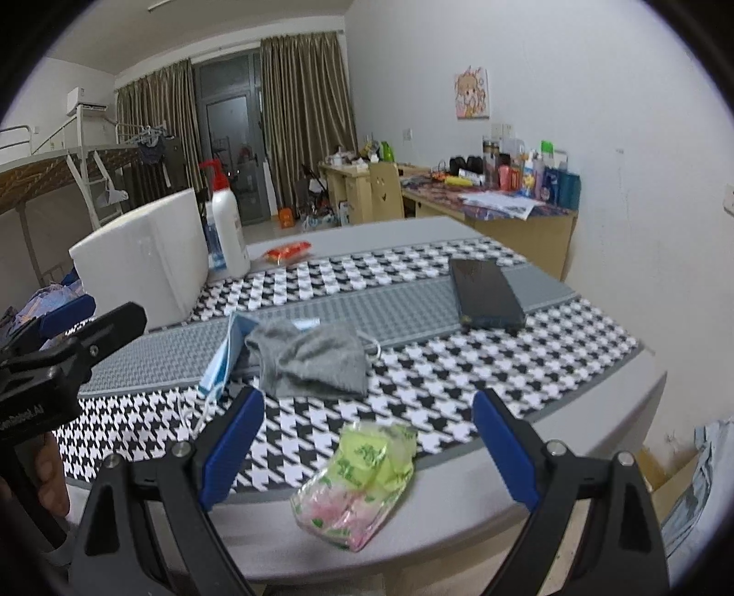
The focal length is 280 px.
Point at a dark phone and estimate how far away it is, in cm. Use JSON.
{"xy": [485, 294], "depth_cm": 31.3}
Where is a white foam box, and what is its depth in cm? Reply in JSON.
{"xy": [141, 256], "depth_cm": 26.1}
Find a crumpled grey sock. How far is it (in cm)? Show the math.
Location: (310, 356)
Endpoints: (307, 397), (308, 326)
Apparent size = sqrt((308 - 307)^2 + (397 - 326)^2) = 71 px
True size ≈ 5.9 cm
Distance = focal length * true size / apparent size = 280 * 5.9 / 71 = 23.3 cm
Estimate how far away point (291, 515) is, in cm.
13.8
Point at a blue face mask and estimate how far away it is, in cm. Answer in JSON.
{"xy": [222, 359], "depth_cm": 22.2}
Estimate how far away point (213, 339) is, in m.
0.295
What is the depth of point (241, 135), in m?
2.973
